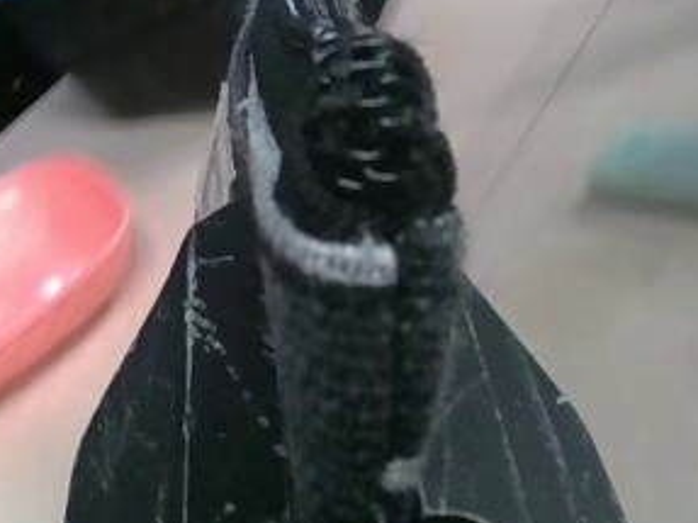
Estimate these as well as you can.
Judging from the image, how far is the surface at (x=66, y=215) from the surface at (x=533, y=234) in millimetres? 229
Guess how far the surface at (x=115, y=278) is from the lens. Use millimetres. 397
Tell me the distance from the viewpoint to the surface at (x=66, y=215). Use millimetres. 437
Say the depth of the surface at (x=494, y=108). Use millimetres. 378
Along the viewing direction, how far away is the surface at (x=88, y=358) in millimetres? 376
the depth at the surface at (x=477, y=385) in millimetres? 71
